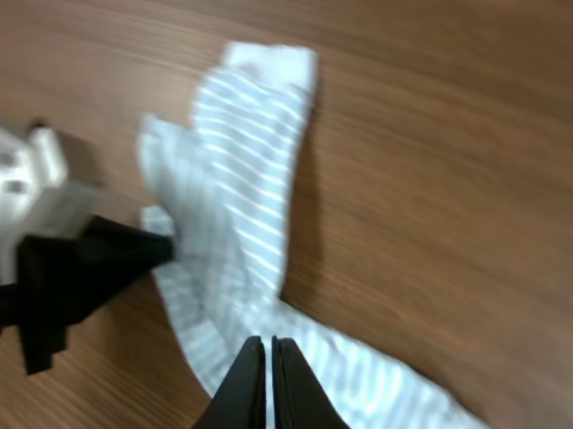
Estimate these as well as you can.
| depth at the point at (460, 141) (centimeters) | 24.2 |
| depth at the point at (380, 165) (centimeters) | 25.4 |
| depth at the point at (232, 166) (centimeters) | 25.8 |
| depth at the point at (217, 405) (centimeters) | 6.1 |
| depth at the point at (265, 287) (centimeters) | 25.0 |
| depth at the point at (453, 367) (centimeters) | 23.6 |
